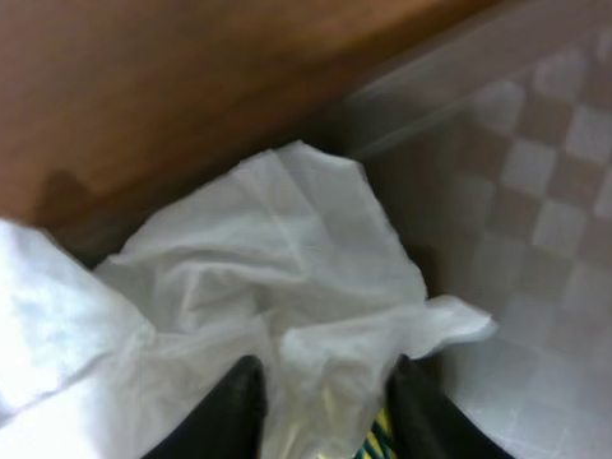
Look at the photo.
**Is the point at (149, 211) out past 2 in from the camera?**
yes

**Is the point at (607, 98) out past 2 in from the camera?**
yes

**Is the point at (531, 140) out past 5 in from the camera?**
no

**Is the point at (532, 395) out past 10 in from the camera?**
no

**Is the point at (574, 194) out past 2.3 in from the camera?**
yes

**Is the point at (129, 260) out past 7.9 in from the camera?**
no

